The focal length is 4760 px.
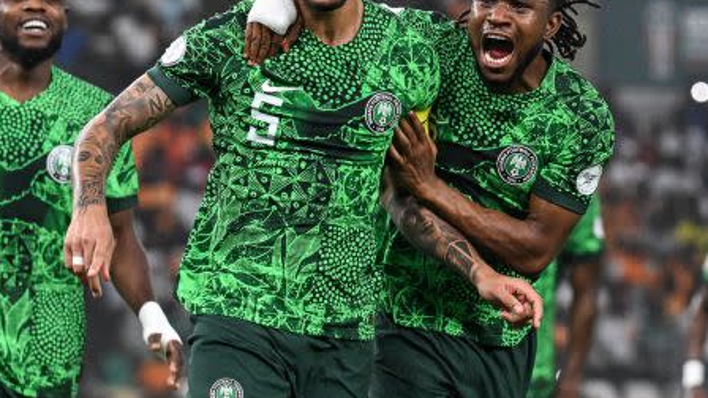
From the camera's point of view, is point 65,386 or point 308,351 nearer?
point 308,351

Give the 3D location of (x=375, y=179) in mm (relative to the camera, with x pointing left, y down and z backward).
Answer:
(-62, -58, -13934)

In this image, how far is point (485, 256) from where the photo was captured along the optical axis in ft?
49.9

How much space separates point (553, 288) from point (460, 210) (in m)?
6.48

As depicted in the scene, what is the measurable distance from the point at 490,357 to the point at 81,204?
3164 mm

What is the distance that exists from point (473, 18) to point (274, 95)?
171 cm

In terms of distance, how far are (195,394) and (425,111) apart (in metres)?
1.59

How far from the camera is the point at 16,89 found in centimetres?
1691

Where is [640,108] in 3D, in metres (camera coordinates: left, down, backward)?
(-3.47, -1.10, -57.68)

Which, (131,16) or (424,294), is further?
(131,16)

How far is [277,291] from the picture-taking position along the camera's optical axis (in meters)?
13.5

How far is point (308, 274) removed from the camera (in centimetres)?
1355

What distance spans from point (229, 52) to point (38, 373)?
2.98m

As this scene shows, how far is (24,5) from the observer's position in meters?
16.8

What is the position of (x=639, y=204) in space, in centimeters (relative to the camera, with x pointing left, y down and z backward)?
(-309, 6, -5166)

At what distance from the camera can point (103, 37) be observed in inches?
1977

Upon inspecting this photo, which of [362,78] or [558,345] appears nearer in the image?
[362,78]

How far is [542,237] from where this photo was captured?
15247 millimetres

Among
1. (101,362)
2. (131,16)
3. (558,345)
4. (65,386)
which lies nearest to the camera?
(65,386)

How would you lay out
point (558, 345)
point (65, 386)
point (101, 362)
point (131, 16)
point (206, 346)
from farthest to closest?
point (131, 16) > point (101, 362) > point (558, 345) > point (65, 386) > point (206, 346)

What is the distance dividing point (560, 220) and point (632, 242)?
34.8m

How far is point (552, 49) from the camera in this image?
15735 mm

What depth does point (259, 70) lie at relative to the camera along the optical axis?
44.7ft
